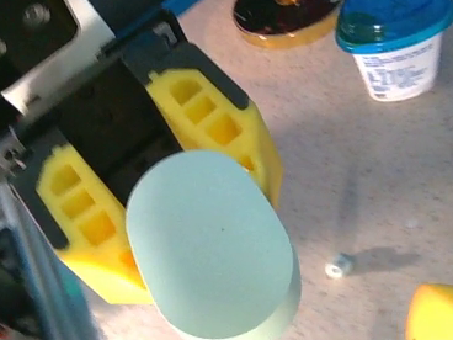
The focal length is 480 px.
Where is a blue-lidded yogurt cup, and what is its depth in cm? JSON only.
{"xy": [398, 10], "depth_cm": 41.9}
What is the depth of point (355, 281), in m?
0.396
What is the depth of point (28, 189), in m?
0.170
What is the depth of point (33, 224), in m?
0.591
